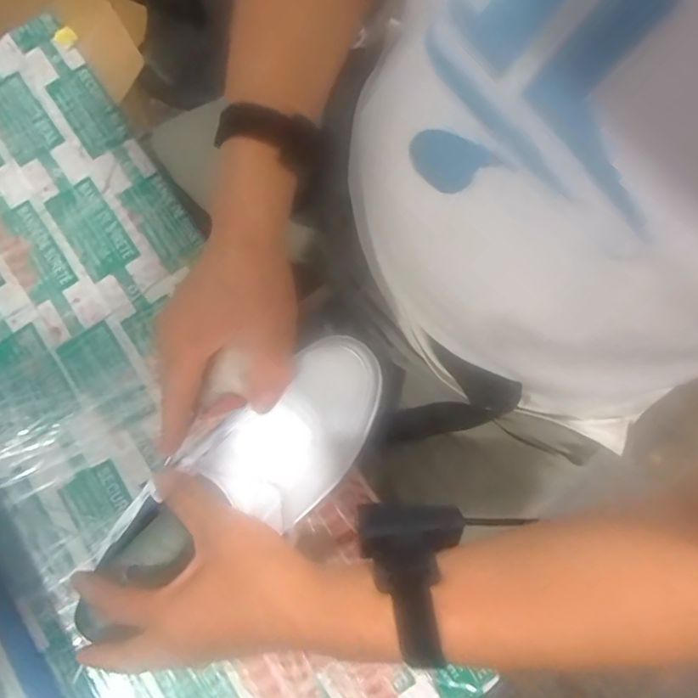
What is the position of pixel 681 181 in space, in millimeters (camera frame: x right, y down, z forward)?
(130, -66, 217)

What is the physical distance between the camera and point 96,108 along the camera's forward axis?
1.979 ft

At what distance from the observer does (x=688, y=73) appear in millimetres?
198

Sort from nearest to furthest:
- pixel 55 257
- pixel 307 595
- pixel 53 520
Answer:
pixel 307 595 → pixel 53 520 → pixel 55 257

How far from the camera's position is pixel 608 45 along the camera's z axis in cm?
21.7

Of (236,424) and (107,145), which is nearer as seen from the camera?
(236,424)

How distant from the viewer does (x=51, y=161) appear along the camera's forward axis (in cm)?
58.5

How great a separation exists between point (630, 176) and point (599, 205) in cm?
2.0

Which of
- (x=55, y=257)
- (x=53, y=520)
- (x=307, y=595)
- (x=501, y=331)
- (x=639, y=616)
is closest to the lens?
(x=639, y=616)

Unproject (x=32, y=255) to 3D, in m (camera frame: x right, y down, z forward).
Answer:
(-0.320, -0.095, 0.561)

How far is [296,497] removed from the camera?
45.1 cm

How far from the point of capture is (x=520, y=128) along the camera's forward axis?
0.268 meters

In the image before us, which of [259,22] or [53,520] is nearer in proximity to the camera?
[259,22]

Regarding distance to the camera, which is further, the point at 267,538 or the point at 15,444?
the point at 15,444

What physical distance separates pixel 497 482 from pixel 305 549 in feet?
0.652

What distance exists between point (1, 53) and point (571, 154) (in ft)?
2.135

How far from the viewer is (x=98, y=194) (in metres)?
0.577

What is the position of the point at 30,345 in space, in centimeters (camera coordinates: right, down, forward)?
(-30.9, -0.4, 53.9)

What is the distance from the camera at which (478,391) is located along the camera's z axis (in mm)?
466

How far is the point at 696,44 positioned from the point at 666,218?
0.063m

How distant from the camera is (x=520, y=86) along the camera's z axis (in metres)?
0.255

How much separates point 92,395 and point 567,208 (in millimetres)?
452

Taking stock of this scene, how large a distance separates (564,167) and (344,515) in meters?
0.357
